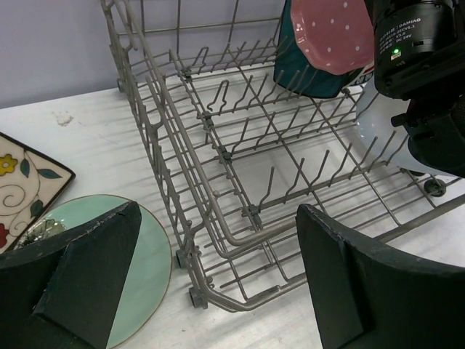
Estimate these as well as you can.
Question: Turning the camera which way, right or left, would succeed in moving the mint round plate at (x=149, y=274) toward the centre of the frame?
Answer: Left

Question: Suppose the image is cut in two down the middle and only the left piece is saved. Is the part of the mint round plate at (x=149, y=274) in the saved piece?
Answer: Yes

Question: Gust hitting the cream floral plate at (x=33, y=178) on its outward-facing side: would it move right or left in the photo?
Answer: Right

